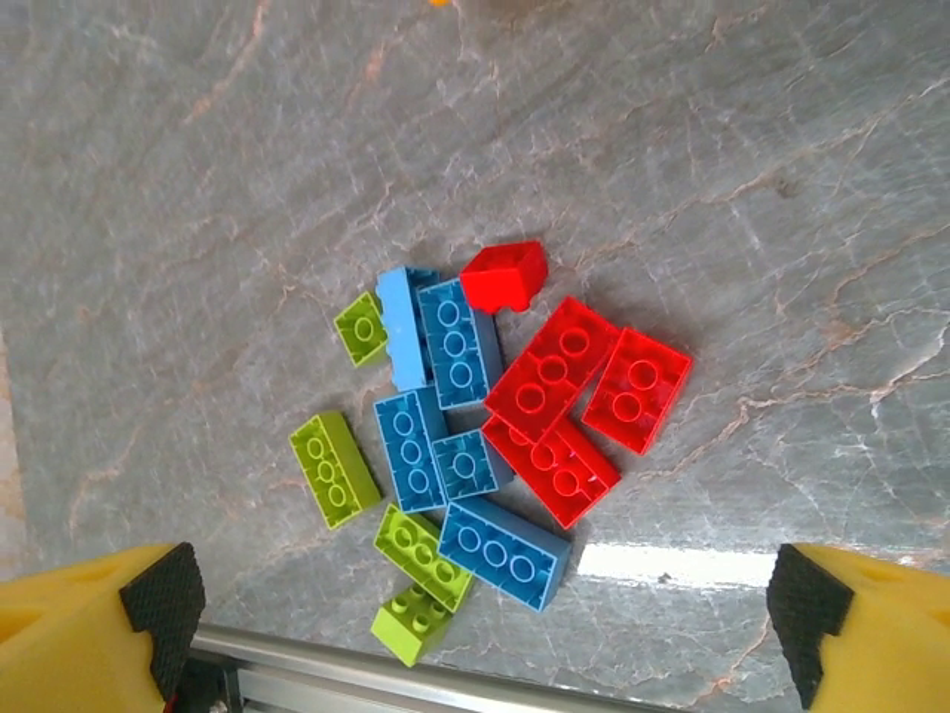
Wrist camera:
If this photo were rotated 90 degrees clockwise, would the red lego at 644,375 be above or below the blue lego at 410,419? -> Below
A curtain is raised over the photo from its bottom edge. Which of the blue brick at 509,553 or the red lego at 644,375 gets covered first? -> The blue brick
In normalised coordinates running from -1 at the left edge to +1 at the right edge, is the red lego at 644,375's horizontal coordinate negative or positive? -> Positive
